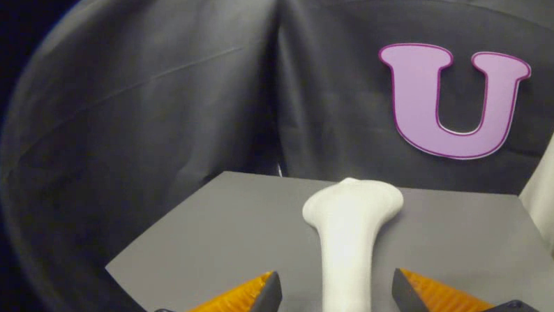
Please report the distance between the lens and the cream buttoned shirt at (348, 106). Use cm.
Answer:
I'd need a view that shows the cream buttoned shirt, and this one doesn't.
What distance is the grey tabletop at (221, 235) from the camera at in cm?
Answer:
24.4 cm
Pick the nearer of point (446, 162) and point (481, 74).
Answer:
Point (481, 74)
